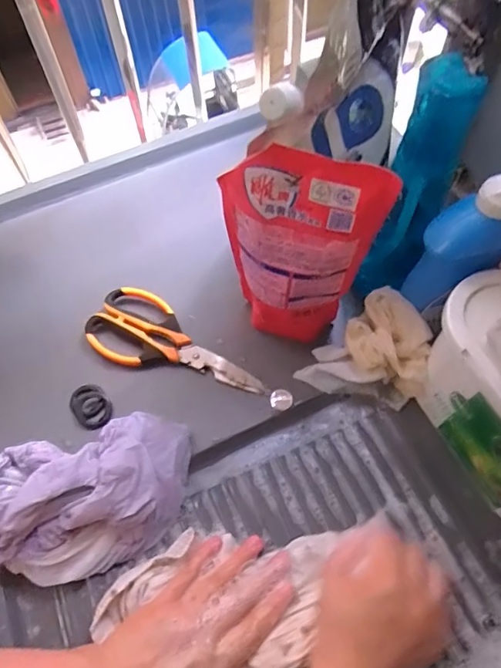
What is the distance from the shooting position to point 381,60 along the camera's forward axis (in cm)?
44.8

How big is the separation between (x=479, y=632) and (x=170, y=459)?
0.994 ft

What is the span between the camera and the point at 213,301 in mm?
559

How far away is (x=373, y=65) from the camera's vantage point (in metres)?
0.448

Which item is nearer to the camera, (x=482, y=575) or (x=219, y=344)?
(x=482, y=575)

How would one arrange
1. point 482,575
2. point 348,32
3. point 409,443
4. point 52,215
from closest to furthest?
point 348,32 < point 482,575 < point 409,443 < point 52,215

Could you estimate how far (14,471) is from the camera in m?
0.429

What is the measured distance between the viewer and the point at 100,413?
1.617 feet

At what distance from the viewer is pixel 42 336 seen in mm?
574

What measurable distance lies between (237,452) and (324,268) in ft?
0.666

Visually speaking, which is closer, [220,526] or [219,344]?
[220,526]

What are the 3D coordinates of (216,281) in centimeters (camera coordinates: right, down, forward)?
(-4.0, -6.3, 57.6)

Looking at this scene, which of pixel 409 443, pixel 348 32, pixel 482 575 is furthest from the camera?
pixel 409 443

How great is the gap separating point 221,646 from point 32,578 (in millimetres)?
165

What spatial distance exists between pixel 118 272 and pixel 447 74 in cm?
40.9

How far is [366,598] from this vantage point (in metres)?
0.352

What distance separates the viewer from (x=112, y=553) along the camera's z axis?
423 mm

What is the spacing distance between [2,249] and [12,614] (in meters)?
0.395

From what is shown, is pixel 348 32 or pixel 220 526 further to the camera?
pixel 220 526

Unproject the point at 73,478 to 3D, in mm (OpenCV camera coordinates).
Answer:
(-143, 117, 394)

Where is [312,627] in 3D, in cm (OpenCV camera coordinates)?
(5.0, 23.6, 39.2)

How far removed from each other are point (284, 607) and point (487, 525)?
206mm

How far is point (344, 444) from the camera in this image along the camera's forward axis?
489 mm
